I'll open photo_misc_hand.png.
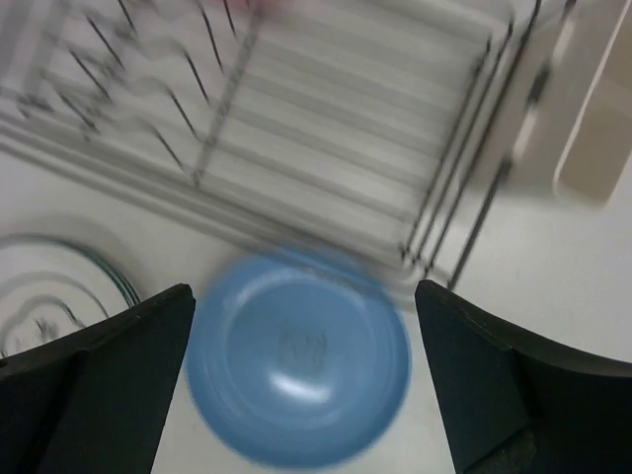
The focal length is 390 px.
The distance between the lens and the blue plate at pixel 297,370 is 35.7 cm.
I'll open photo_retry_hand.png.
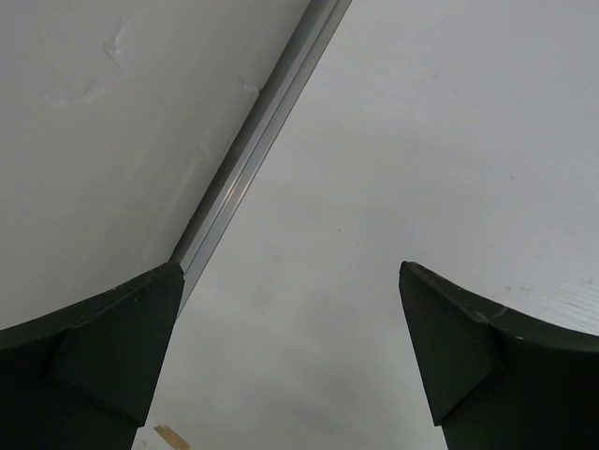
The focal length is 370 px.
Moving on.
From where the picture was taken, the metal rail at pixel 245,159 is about 31.8 cm away.
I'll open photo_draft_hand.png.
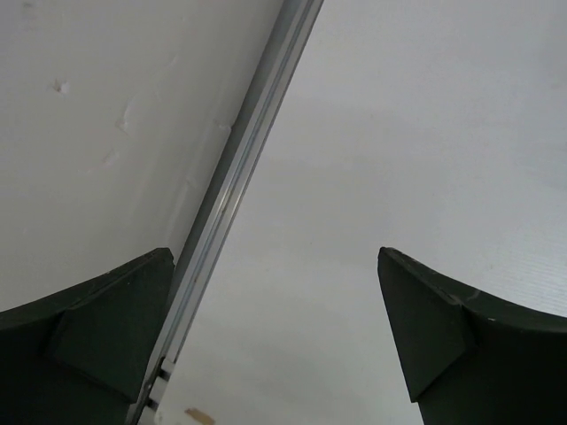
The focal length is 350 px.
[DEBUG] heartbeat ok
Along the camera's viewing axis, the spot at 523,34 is 30.9 cm out.
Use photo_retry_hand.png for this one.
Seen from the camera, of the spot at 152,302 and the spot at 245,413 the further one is the spot at 245,413.
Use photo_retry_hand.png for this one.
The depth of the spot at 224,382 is 25.2 cm.
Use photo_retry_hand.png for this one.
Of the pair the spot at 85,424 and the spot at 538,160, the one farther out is the spot at 538,160.
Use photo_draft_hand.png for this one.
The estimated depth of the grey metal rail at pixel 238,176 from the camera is 37.4 cm.
